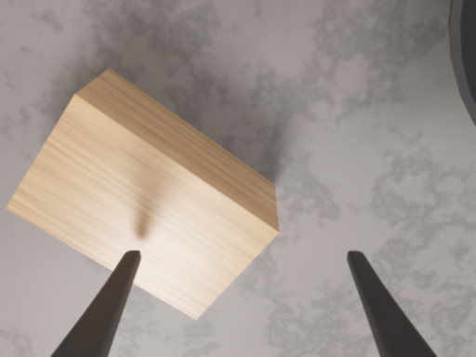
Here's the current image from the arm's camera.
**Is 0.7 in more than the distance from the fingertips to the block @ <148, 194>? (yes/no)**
No

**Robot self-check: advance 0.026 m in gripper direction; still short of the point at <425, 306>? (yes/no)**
Yes

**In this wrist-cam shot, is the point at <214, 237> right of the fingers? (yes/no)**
No

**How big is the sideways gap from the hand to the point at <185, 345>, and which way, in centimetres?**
left: 3.0

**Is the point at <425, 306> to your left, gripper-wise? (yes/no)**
No

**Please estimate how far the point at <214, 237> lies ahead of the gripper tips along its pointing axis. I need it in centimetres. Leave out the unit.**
0.5

